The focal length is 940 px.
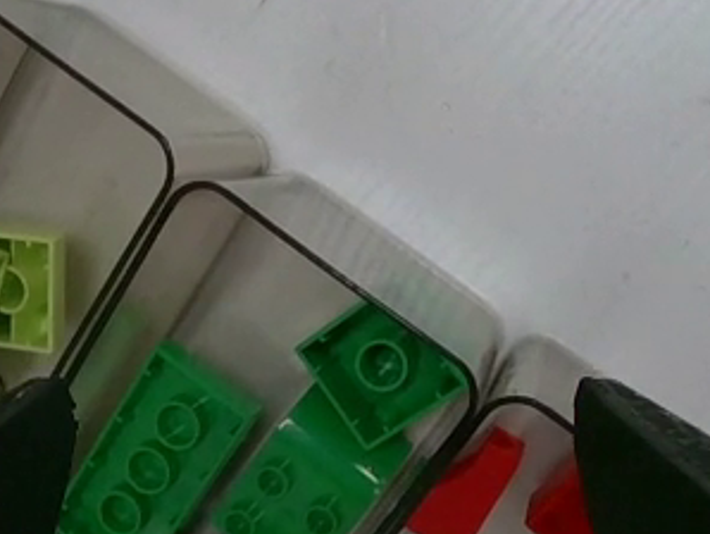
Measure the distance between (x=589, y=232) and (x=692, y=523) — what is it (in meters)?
0.14

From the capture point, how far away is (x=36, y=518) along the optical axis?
13.4 centimetres

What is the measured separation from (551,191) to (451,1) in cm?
5.3

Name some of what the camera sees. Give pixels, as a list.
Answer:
- clear brownish tray [96,106]

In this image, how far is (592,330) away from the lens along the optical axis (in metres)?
0.23

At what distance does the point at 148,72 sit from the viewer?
0.766 ft

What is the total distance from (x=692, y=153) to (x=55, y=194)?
0.564 ft

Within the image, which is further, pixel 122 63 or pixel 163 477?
pixel 163 477

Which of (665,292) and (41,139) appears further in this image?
(41,139)

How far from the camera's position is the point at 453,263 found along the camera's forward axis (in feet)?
0.79

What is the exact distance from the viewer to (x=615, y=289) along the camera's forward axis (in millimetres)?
232

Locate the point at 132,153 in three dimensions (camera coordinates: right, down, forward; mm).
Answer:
(-62, -31, 260)

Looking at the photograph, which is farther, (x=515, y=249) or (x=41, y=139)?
(x=41, y=139)

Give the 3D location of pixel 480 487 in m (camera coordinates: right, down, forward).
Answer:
(0.032, 0.056, 0.234)

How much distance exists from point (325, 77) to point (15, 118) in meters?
0.09

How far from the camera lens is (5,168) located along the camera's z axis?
0.27 m

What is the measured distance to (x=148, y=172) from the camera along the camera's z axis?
25.9 centimetres

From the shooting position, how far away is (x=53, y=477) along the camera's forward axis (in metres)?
0.14
